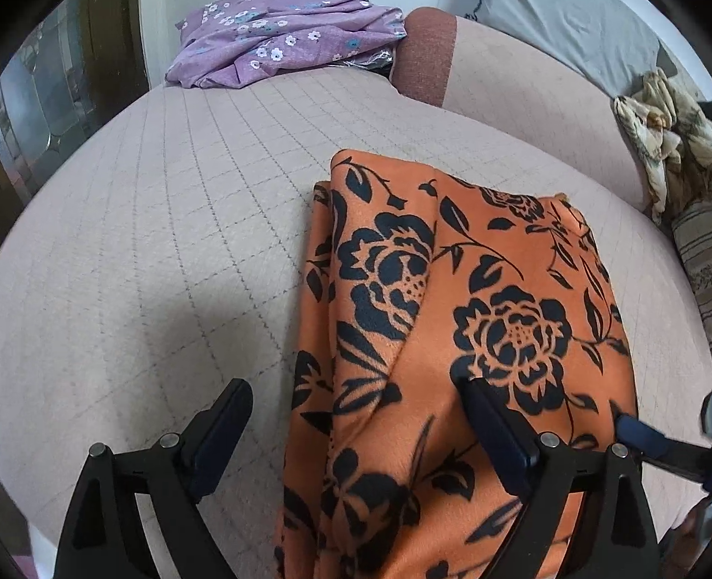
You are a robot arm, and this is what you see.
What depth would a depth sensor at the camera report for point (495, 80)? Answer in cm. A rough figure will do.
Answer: 36
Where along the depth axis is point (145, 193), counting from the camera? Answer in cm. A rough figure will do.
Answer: 18
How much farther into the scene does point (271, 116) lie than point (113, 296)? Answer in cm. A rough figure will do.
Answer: 15
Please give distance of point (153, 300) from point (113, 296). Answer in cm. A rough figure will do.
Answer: 4
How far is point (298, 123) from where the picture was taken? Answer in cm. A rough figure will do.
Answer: 27
